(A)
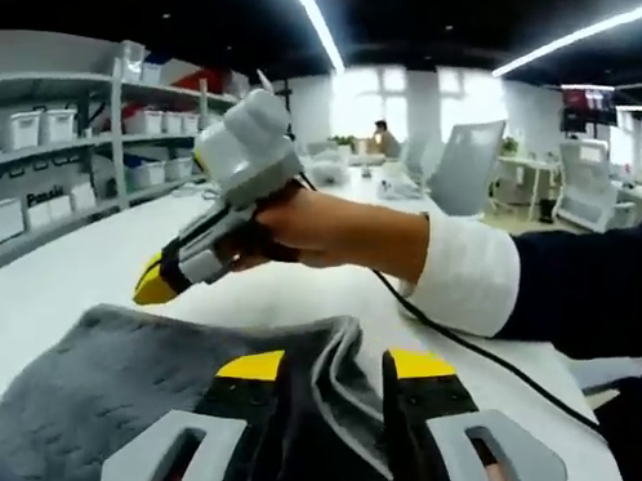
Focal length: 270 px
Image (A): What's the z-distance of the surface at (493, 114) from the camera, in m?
4.40
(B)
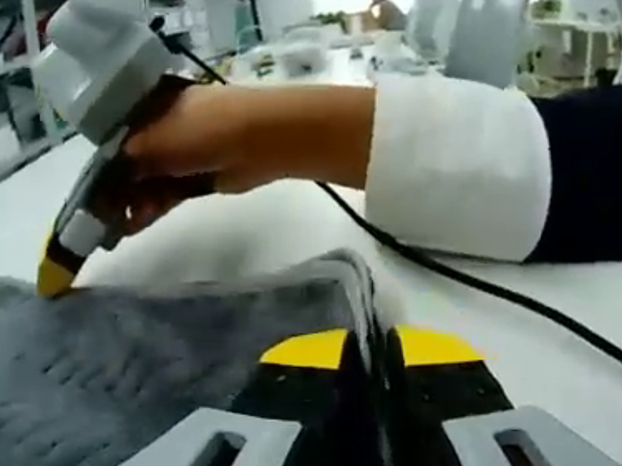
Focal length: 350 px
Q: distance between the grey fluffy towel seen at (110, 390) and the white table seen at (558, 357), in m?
0.21
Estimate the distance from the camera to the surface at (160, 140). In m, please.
0.17
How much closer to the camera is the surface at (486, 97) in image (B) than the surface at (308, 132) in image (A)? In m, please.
5.16
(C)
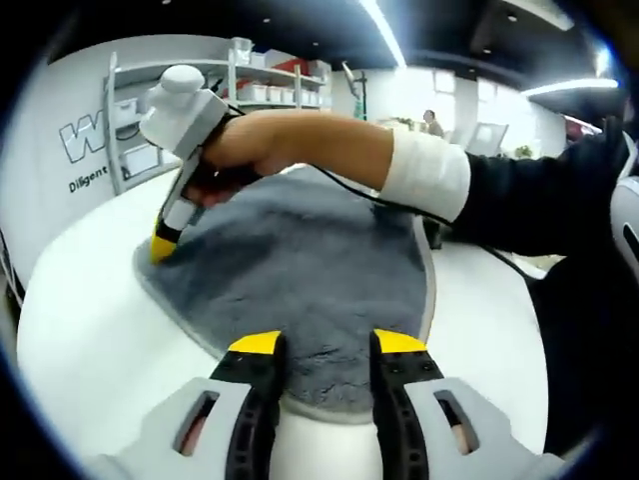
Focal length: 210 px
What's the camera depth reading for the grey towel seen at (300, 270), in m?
0.17
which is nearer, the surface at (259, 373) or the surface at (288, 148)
surface at (259, 373)
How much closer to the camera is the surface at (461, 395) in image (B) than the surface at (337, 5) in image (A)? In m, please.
2.52
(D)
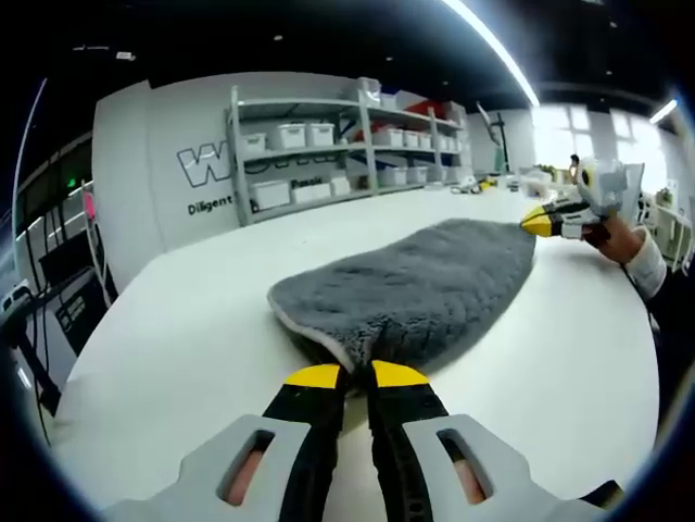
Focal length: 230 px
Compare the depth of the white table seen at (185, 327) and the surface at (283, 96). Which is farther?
surface at (283, 96)
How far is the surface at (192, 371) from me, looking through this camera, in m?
0.15
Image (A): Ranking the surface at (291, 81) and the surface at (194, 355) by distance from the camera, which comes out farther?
surface at (291, 81)
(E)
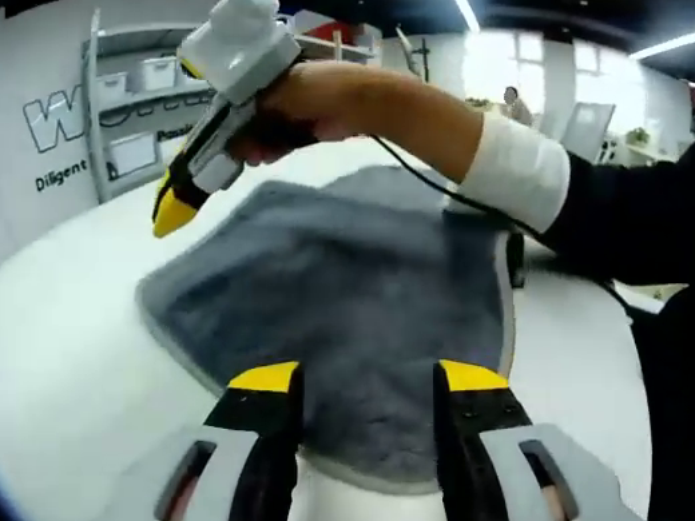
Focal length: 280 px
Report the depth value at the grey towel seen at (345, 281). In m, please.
0.24
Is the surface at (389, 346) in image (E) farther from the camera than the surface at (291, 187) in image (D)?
No.
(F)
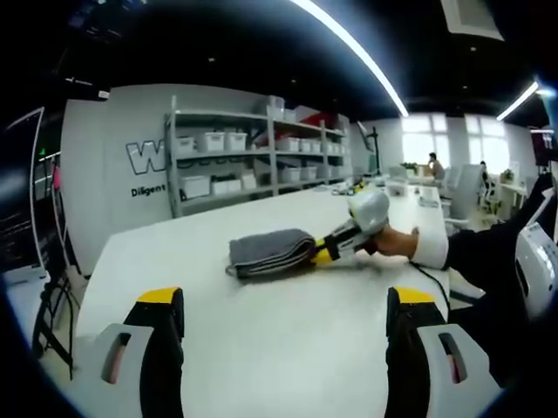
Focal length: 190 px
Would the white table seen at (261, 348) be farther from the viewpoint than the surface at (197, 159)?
No.
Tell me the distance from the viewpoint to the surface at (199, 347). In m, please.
0.18
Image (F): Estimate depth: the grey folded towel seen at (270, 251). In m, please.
0.39
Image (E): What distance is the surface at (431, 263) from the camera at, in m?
0.24
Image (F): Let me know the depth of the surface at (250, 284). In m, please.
0.35
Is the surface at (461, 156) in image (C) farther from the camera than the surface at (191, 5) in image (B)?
No.
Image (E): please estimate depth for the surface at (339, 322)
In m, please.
0.20
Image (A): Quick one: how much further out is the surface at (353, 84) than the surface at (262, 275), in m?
4.57
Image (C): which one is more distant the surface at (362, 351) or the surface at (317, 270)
surface at (317, 270)
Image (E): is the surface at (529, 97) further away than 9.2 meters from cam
No.
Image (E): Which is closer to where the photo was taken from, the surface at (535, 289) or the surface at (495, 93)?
surface at (535, 289)
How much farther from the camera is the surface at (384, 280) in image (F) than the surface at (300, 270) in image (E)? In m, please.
0.04
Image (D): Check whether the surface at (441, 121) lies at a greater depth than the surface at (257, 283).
Yes.
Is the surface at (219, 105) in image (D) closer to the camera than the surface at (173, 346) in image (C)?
No.
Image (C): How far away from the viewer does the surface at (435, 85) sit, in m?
3.80
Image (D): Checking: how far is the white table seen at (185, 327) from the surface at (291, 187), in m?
2.75
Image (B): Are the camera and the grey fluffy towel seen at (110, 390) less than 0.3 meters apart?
Yes.
